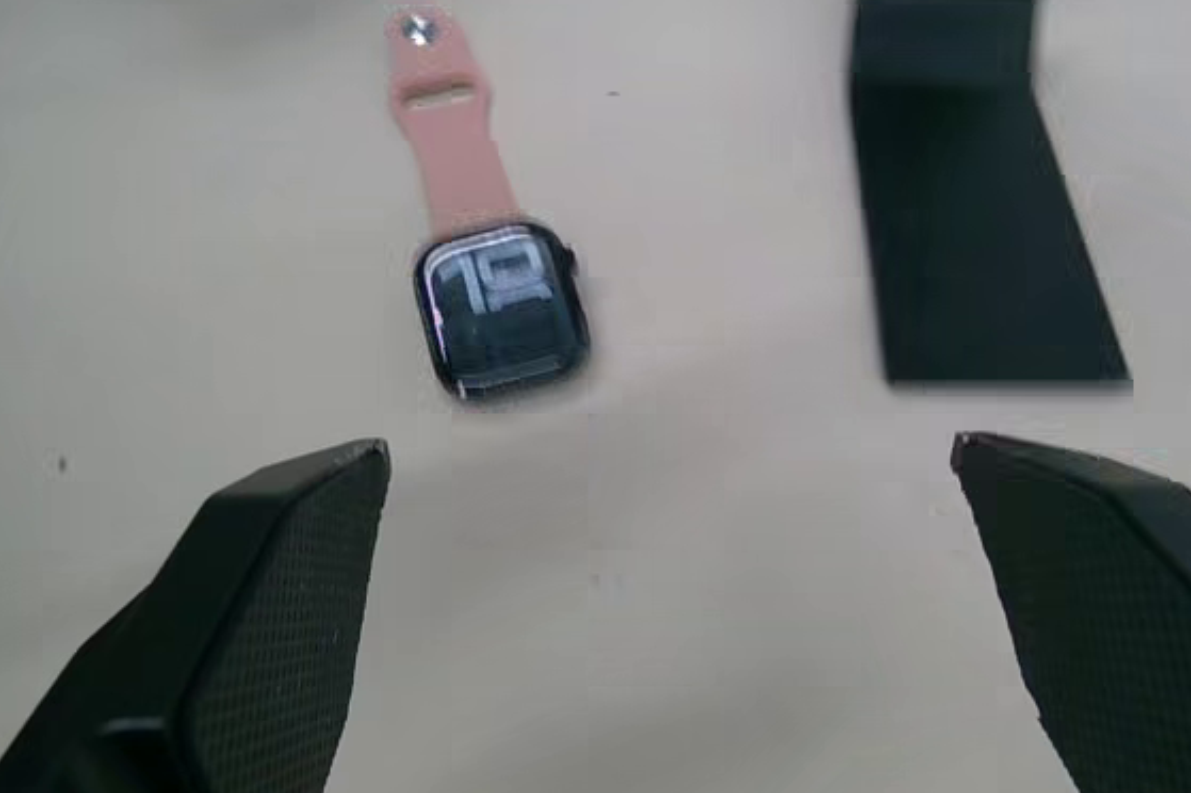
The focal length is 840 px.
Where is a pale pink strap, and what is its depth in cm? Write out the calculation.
Position in the image: (439, 86)
Edge pixels: (401, 128), (487, 107)
Apparent span = √((487 − 401)² + (128 − 107)²) = 89 px
Actual span ≈ 2.4 cm
Distance = focal length × actual span / apparent span = 840 × 2.4 / 89 = 22.7 cm
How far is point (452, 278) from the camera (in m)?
0.19
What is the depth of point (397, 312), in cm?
19.6
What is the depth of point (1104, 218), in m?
0.21
